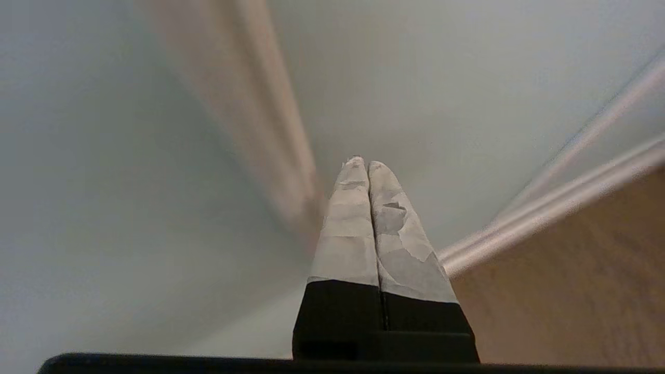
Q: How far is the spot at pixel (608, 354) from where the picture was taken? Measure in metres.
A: 0.754 metres
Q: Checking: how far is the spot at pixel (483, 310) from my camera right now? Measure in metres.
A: 0.829 metres
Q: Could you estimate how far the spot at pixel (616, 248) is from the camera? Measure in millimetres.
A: 861 millimetres
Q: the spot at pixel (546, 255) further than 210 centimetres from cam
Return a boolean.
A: false
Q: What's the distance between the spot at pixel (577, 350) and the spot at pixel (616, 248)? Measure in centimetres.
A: 29.8 centimetres
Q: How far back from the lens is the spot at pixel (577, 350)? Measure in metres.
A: 0.761 metres
